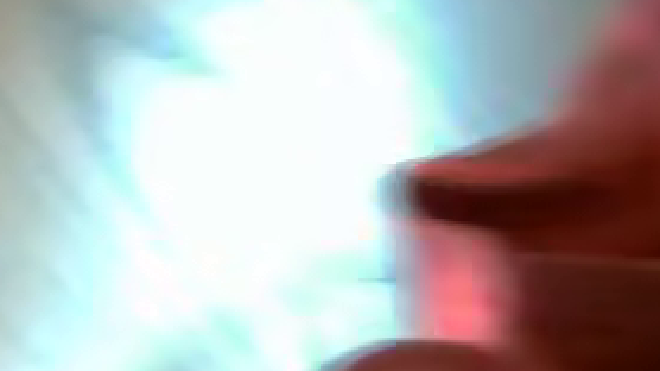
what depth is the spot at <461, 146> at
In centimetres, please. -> Estimated at 19cm.
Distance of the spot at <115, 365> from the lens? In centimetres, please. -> It's roughly 25cm from the lens.
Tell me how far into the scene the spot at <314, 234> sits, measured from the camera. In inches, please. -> About 8in from the camera.
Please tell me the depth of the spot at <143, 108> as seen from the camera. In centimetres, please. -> 22cm or so.
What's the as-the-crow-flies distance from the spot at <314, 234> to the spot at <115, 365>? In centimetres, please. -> Roughly 9cm.
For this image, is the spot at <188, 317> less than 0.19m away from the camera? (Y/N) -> N
